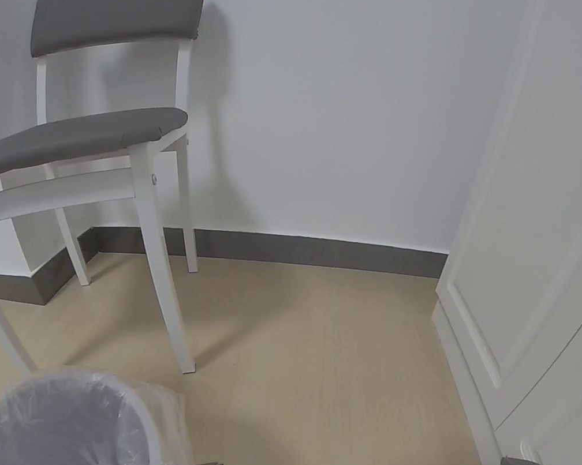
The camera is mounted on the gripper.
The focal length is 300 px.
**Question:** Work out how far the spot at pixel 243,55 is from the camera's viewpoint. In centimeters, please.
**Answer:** 72.2 centimeters

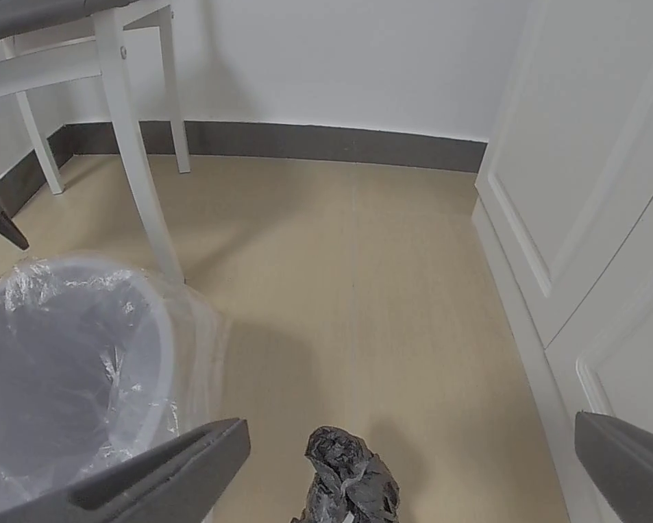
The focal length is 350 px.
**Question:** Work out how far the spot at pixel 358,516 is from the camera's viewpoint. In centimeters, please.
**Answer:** 24.7 centimeters

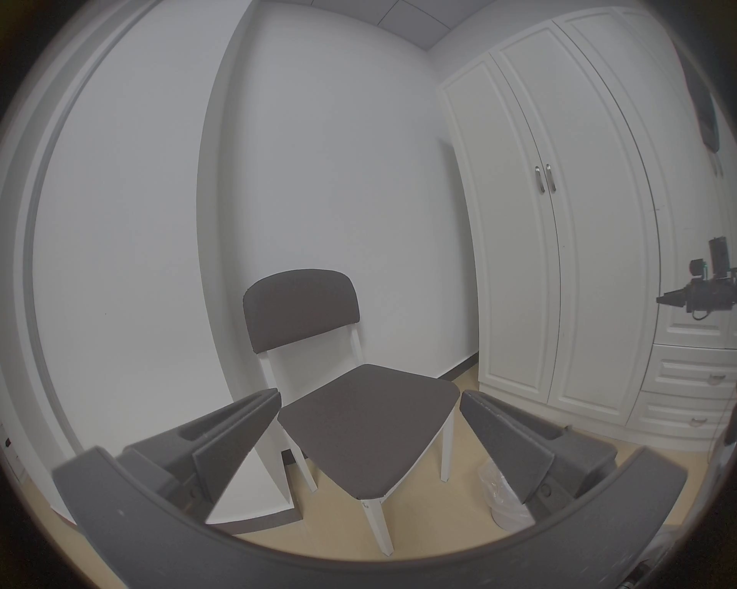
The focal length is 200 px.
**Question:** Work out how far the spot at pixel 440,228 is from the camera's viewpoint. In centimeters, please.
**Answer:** 108.1 centimeters

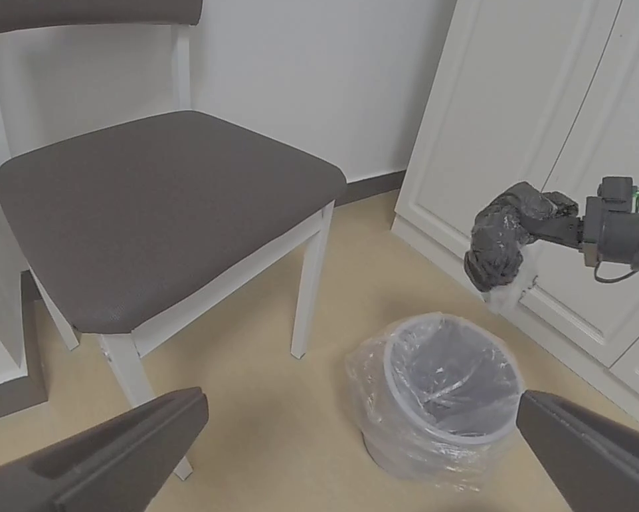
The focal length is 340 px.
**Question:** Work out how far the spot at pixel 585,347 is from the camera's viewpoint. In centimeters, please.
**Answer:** 72.7 centimeters

